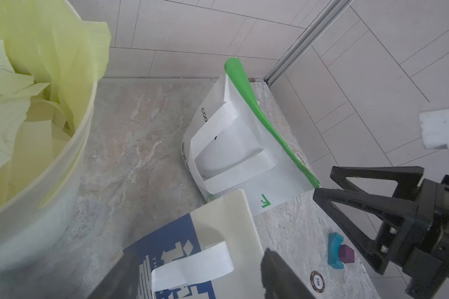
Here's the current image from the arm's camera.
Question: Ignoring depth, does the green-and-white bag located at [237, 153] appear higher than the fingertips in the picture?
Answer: Yes

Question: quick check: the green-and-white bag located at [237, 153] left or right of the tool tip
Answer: Right

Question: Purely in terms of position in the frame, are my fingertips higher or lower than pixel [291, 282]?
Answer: Higher

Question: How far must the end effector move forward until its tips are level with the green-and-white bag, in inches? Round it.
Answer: 9 inches

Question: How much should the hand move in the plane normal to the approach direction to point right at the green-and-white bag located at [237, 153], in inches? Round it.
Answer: 2 inches to the right, then 4 inches down

